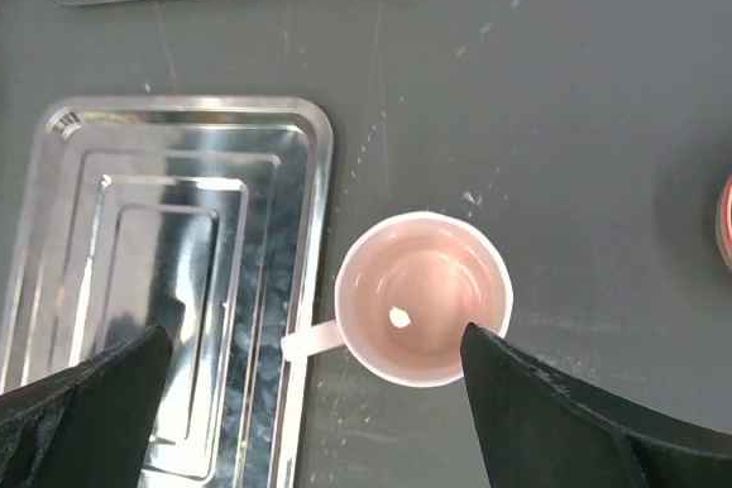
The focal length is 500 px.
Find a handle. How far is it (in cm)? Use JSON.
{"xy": [309, 341], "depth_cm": 26.8}
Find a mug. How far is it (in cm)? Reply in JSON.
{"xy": [424, 274], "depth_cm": 33.1}
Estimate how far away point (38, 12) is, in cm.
44.0
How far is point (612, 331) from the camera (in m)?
0.304
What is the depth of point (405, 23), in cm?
35.8
